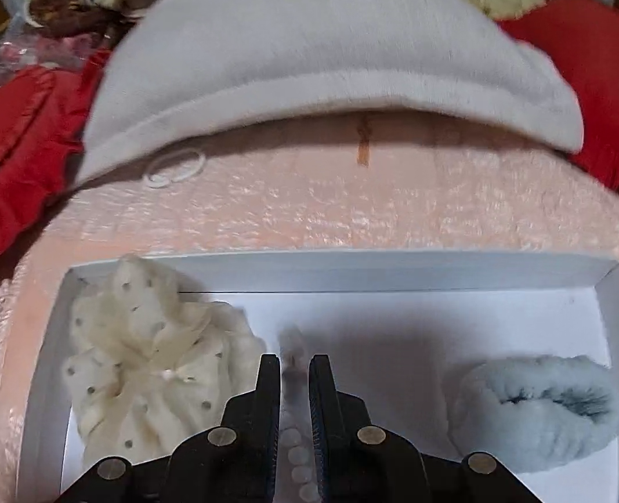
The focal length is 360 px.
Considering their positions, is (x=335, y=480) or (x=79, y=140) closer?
(x=335, y=480)

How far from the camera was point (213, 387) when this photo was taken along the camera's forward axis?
148mm

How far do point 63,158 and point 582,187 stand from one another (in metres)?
0.394

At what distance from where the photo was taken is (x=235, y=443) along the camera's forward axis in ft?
0.238

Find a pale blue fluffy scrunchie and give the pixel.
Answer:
(536,412)

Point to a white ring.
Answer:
[175, 169]

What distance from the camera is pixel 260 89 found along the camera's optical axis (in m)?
0.212

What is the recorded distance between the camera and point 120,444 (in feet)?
0.407

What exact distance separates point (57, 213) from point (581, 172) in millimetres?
418

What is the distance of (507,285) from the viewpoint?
17.7 centimetres

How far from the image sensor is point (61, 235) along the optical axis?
224mm

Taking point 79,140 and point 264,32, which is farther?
point 79,140

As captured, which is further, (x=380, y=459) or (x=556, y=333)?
(x=556, y=333)

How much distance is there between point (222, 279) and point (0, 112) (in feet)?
0.981

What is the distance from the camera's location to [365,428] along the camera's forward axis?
0.079m

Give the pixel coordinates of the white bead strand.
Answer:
(313, 489)

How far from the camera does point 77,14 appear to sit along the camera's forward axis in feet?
1.540

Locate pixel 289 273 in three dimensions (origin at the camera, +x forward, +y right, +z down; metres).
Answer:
(0.180, -0.010, 0.011)

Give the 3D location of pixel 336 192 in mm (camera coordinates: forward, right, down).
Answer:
(231, 18, -38)

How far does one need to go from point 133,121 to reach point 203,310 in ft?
0.523
